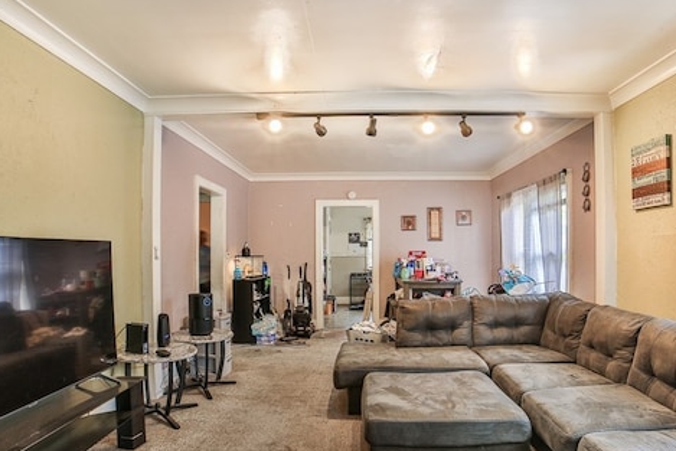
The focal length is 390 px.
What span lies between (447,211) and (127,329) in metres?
4.81

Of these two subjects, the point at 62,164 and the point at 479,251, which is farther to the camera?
the point at 479,251

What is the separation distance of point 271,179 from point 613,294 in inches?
197

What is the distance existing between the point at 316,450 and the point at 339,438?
20 centimetres

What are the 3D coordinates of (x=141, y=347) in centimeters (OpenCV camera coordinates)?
(-139, 89, 288)

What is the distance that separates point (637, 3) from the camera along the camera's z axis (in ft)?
6.53

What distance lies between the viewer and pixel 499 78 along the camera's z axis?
2897 mm

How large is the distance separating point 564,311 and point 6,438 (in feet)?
11.7

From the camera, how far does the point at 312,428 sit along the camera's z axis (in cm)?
269

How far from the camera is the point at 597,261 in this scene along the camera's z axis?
3.15 meters

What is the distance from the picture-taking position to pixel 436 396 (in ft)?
7.12

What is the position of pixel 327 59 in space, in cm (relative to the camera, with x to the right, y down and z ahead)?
(-5, -108, 271)

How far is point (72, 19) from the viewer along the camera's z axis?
95.1 inches

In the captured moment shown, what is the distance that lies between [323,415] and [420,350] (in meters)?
0.94

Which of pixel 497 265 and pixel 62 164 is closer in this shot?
pixel 62 164

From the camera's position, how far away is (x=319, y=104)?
3325mm

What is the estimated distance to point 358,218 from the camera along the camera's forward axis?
972 cm

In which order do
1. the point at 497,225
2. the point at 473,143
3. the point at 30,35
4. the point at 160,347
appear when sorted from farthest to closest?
the point at 497,225
the point at 473,143
the point at 160,347
the point at 30,35

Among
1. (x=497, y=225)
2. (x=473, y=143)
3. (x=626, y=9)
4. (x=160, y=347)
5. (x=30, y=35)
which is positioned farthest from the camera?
(x=497, y=225)

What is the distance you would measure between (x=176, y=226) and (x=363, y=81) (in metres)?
2.34

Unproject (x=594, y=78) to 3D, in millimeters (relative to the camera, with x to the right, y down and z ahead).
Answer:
(1939, -1098, 2861)

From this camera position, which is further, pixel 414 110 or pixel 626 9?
pixel 414 110

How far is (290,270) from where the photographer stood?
6466 mm
